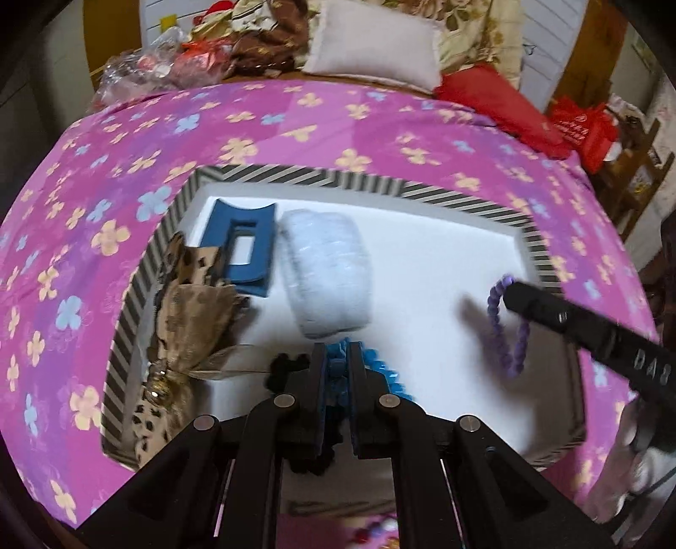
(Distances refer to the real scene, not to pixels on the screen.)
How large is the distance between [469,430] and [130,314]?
18.0 centimetres

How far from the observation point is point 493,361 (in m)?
0.169

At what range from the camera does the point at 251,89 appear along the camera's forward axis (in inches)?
14.89

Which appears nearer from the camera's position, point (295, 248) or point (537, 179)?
point (295, 248)

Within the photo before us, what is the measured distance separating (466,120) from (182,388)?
1.837 ft

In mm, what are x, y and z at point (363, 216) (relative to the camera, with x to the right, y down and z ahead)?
(22, -59, 219)

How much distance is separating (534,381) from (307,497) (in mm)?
195

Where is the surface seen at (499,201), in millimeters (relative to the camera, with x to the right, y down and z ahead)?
(208, -107, 277)

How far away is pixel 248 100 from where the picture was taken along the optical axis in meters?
0.346

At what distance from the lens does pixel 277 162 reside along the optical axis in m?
0.243

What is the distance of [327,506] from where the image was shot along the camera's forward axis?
4.39 inches

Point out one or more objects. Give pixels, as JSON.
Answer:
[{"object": "blue bracelet", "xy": [387, 374]}]

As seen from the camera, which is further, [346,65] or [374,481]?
[346,65]

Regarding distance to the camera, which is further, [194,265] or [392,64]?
[392,64]

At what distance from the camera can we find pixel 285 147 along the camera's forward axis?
0.254 m

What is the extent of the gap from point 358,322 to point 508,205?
0.910 ft

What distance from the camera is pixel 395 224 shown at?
220 mm

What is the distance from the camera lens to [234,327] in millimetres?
159
